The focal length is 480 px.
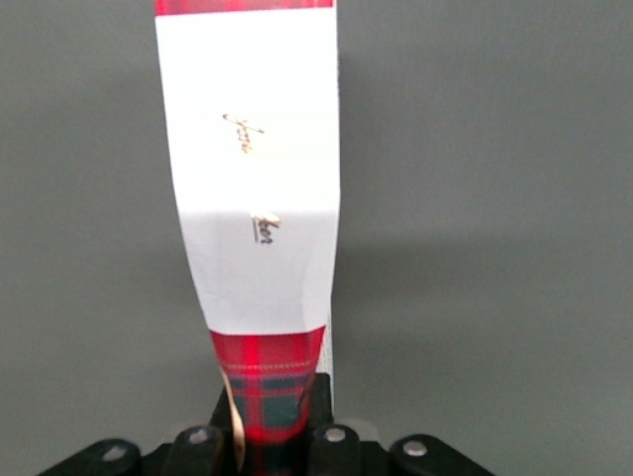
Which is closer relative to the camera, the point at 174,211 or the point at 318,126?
the point at 318,126

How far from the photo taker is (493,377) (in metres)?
0.27

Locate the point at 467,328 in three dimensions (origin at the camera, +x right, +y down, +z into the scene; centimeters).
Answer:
(8.1, 4.9, 25.8)

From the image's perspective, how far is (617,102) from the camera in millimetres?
231

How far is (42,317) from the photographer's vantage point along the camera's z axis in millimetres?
247

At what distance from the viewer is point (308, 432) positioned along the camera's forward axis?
123 mm

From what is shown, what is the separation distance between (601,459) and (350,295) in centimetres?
18.4

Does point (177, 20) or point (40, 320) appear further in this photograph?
point (40, 320)

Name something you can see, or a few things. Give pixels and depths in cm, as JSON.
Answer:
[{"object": "red cookie box", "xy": [255, 183], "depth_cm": 10.6}]

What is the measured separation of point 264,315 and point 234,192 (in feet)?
0.10

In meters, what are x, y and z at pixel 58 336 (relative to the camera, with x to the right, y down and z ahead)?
(-0.137, 0.052, 0.250)

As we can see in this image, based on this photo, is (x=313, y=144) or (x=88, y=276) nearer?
(x=313, y=144)

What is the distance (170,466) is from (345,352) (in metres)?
0.17

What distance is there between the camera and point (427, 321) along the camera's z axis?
256mm

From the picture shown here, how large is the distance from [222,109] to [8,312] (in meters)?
0.21

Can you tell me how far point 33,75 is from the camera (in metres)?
0.22

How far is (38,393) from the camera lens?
259 mm

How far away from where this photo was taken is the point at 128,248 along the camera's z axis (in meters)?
0.24
